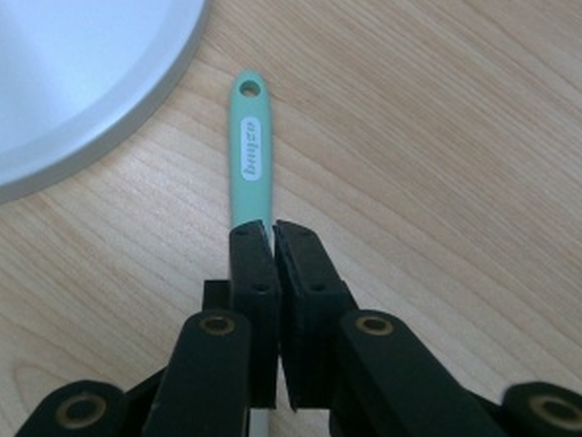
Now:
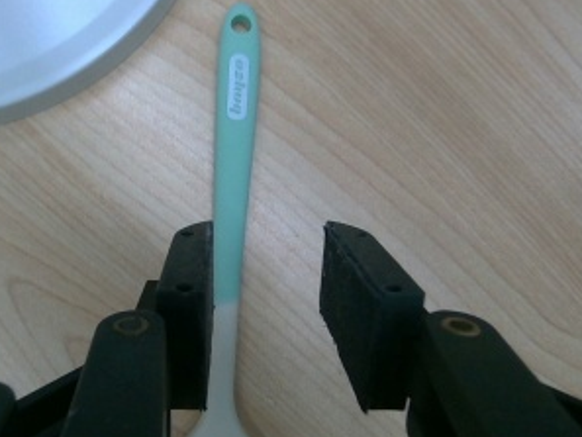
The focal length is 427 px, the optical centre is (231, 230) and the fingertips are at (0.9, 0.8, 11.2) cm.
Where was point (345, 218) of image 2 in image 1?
[375, 274]
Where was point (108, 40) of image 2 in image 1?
[120, 110]
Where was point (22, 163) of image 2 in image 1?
[32, 238]
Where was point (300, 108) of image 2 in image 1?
[316, 166]
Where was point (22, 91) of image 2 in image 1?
[33, 165]
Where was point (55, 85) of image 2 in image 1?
[67, 157]
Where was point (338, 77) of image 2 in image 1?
[351, 133]
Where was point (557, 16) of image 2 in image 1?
[565, 62]
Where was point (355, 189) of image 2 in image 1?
[383, 245]
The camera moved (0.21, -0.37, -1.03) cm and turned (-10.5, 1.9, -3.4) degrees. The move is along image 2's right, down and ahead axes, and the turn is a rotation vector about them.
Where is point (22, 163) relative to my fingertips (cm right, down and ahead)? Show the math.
Match in image 1: (32, 238)
Lens distortion: small
Corrected for the turn = (32, 238) rotated by (10.5, -1.9, 3.4) degrees = (13, 146)
Parallax in y = 146 - 163 = -17 px
Pixels from centre = 146 - 230 = -84 px
Depth = (focal length · move down - pixels from centre · move ahead) / parallax = (427 · (-0.37) - (-84) · (-1.03)) / (-17) = (-157.99 - 86.52) / (-17) = -244.51 / (-17) = 14.4 cm
Right of the camera = (x - centre x) · depth / focal length = (22 - 231) · 14.4 / 427 = -7.0 cm
Down from the camera = (y - centre y) · depth / focal length = (163 - 230) · 14.4 / 427 = -2.3 cm
From the fingertips = (right, down, depth) - fingertips = (-7.0, -2.3, 14.4) - (0.9, 0.8, 11.2) = (-7.9, -3.1, 3.2) cm
Would the fingertips close on that exact spot? no
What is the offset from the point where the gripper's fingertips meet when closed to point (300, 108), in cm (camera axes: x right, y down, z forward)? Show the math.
Match in image 1: (316, 166)
Lens distortion: small
Corrected for the turn = (316, 166) rotated by (10.5, -1.9, 3.4) degrees = (311, 89)
Parallax in y = 89 - 108 = -19 px
Pixels from centre = 89 - 230 = -141 px
Depth = (focal length · move down - pixels from centre · move ahead) / parallax = (427 · (-0.37) - (-141) · (-1.03)) / (-19) = (-157.99 - 145.23) / (-19) = -303.22 / (-19) = 16.0 cm
Right of the camera = (x - centre x) · depth / focal length = (300 - 231) · 16.0 / 427 = 2.6 cm
Down from the camera = (y - centre y) · depth / focal length = (108 - 230) · 16.0 / 427 = -4.6 cm
From the fingertips = (right, down, depth) - fingertips = (2.6, -4.6, 16.0) - (0.9, 0.8, 11.2) = (1.7, -5.4, 4.8) cm
Would the fingertips close on that exact spot? no
